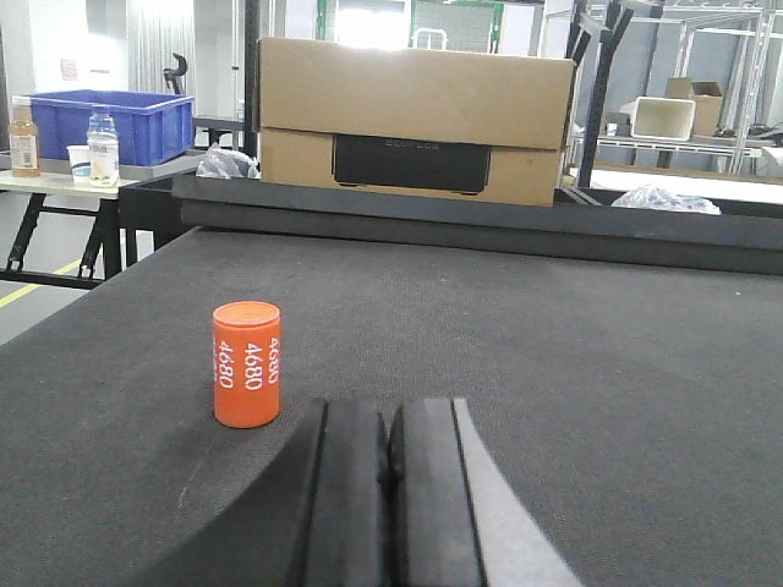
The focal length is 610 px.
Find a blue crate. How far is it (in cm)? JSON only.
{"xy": [149, 132], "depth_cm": 153.2}
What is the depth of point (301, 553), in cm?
7.2
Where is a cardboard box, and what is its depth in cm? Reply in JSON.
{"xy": [416, 116], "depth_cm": 90.8}
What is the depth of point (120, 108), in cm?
149.9
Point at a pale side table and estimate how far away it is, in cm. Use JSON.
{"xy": [49, 184], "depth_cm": 142.0}
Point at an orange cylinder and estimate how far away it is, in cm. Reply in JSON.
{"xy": [247, 362], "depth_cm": 40.8}
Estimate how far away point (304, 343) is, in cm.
56.4
